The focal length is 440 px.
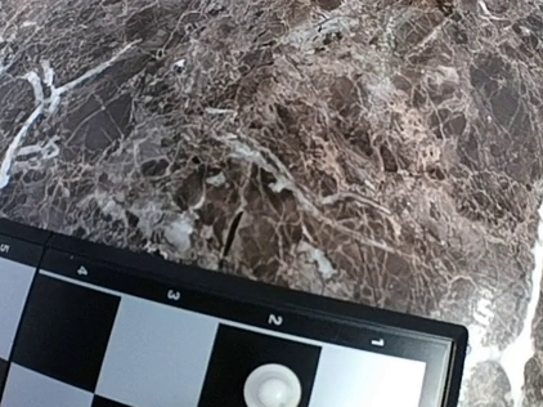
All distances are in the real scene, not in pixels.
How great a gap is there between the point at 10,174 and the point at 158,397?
0.372 ft

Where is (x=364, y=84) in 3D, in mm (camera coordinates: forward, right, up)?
(181, 40, 51)

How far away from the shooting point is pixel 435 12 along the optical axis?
0.202m

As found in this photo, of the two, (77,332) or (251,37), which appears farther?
(251,37)

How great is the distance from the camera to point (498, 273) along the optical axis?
5.95 inches

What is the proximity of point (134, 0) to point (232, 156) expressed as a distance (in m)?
0.107

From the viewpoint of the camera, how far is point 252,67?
18.4 centimetres

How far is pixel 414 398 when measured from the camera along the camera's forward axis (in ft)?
0.391

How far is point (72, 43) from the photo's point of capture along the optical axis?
0.191m

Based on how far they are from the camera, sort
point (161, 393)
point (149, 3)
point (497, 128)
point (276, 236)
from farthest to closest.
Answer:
1. point (149, 3)
2. point (497, 128)
3. point (276, 236)
4. point (161, 393)

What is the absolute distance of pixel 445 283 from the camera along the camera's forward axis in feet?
0.490

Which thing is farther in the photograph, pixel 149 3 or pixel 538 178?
pixel 149 3

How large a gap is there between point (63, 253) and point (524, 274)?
0.552 feet

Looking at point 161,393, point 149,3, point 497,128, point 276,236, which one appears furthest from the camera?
point 149,3

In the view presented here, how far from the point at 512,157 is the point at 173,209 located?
14.2cm

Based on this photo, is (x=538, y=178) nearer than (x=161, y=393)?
No

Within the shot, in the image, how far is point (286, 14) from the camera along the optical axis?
0.645 ft

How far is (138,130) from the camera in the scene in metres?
0.171

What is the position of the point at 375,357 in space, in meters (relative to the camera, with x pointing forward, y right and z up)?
(0.124, 0.031, -0.045)

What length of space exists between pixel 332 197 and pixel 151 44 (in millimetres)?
108

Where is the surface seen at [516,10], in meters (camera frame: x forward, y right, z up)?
(0.208, 0.138, 0.110)

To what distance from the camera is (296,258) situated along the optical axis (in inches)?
5.99

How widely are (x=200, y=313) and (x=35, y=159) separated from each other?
0.330 feet
